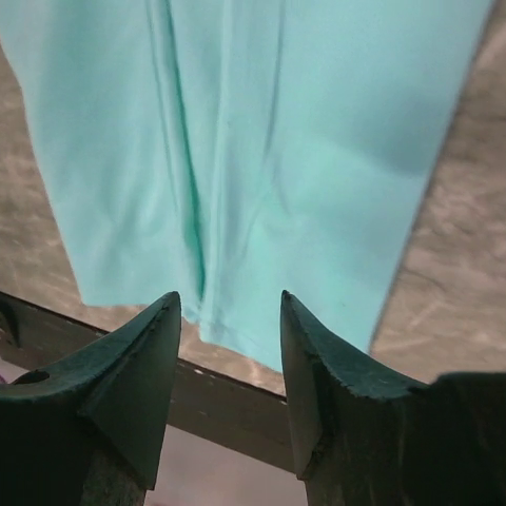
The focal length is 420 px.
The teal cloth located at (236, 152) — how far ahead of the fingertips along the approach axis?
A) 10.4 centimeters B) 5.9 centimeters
A)
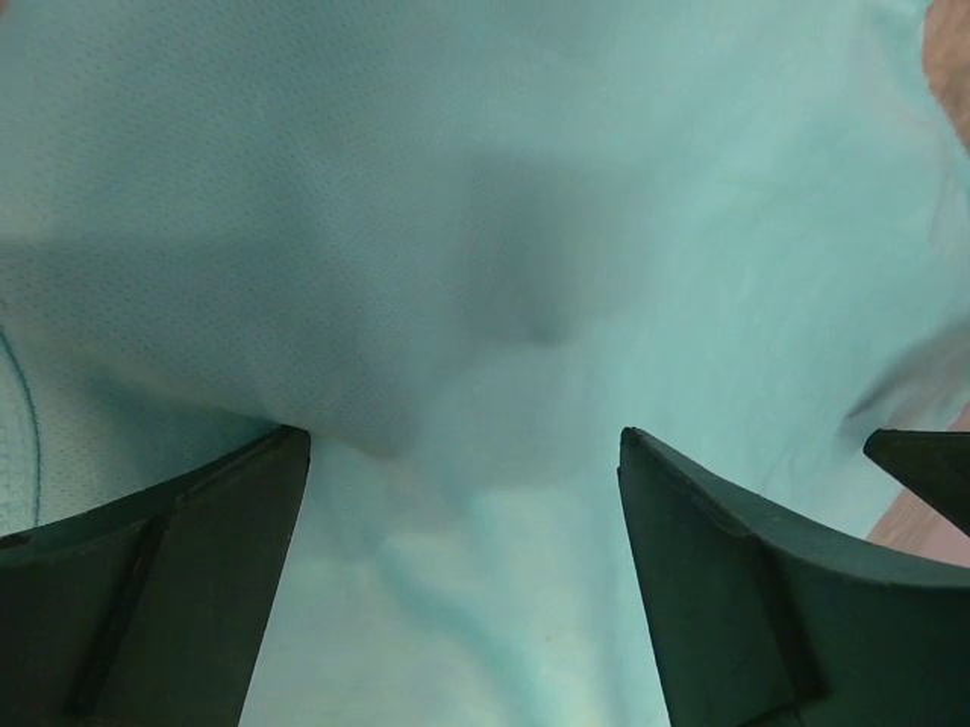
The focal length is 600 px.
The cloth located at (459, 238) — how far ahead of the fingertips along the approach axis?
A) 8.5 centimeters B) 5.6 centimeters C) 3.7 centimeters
C)
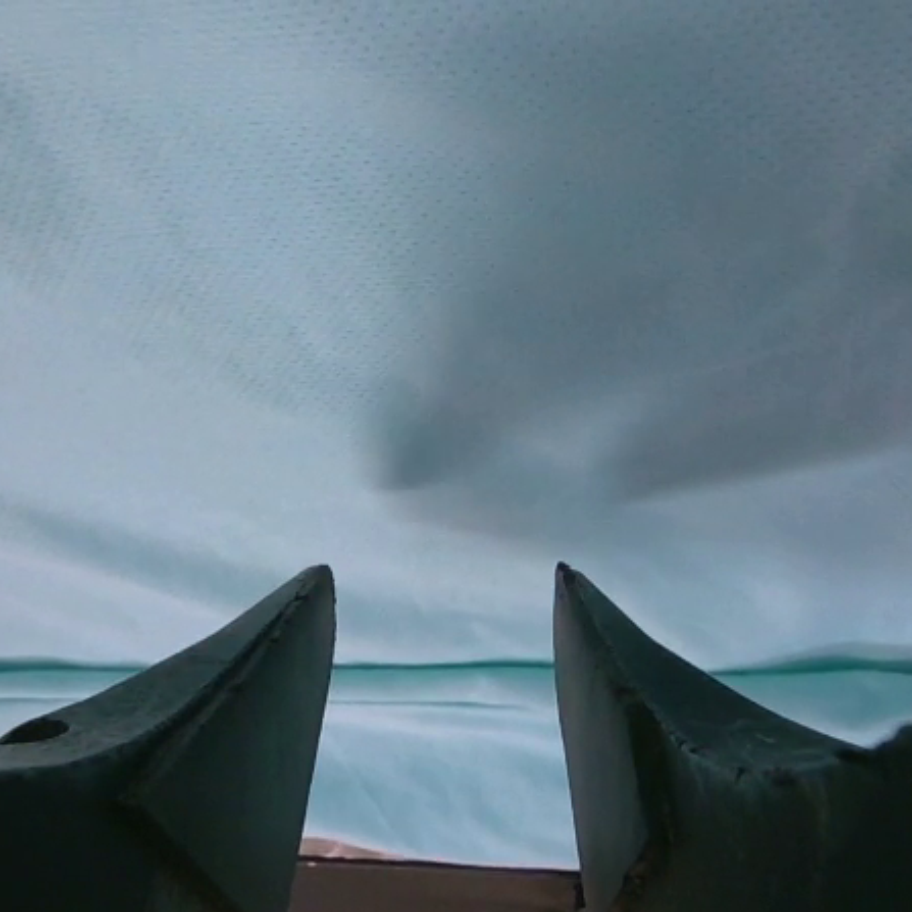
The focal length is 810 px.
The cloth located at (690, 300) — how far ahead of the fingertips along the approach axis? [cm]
2.1 centimeters
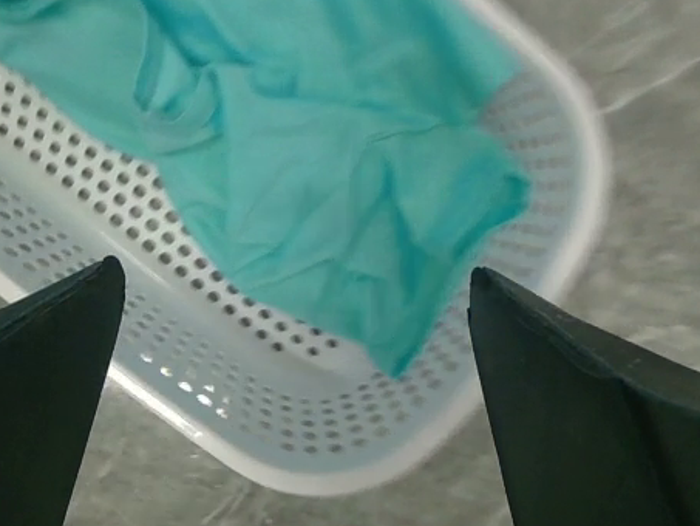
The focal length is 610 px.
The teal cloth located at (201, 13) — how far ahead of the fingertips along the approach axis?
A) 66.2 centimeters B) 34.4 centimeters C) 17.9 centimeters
C)
